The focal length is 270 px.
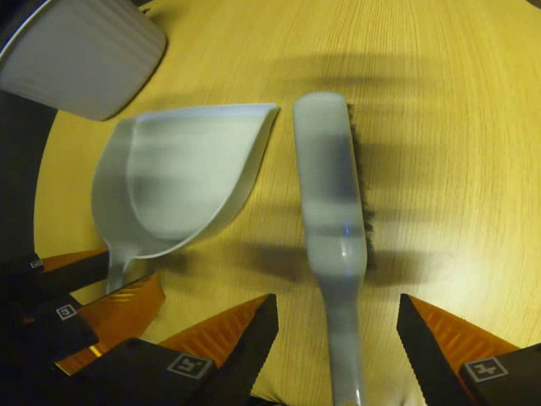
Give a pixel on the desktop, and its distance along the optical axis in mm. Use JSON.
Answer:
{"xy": [466, 135], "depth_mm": 138}

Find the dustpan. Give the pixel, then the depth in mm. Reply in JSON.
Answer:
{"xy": [179, 173], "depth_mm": 232}

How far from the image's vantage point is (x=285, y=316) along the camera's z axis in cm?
18.3

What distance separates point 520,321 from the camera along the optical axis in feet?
0.368

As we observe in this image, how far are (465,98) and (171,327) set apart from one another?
0.341 m

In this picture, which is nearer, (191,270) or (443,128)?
(443,128)

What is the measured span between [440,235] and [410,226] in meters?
0.023

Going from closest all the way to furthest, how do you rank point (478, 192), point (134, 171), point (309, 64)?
1. point (478, 192)
2. point (309, 64)
3. point (134, 171)

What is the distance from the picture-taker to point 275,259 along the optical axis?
18.8 centimetres

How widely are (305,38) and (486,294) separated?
27.9cm

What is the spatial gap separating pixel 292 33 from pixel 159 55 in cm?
18.5

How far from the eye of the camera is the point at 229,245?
203mm

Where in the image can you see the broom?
[331, 197]

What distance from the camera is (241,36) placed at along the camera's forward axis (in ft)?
0.712

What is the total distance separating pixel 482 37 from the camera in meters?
0.129

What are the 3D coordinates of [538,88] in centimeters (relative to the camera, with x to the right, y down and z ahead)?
(21.3, -11.2, 11.0)

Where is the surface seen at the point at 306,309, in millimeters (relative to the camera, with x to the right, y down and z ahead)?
(23, 89, 177)

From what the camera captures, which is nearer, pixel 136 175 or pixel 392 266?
pixel 392 266

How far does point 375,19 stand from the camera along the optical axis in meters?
0.167

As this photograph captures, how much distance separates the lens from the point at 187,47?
24.6 cm
